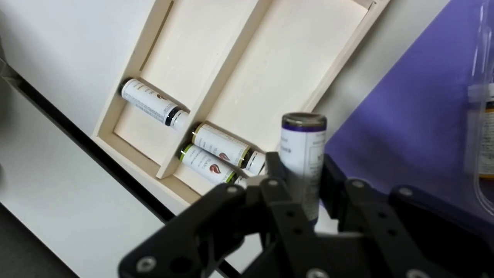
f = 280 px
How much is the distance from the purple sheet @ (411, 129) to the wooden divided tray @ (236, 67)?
approx 17.5 cm

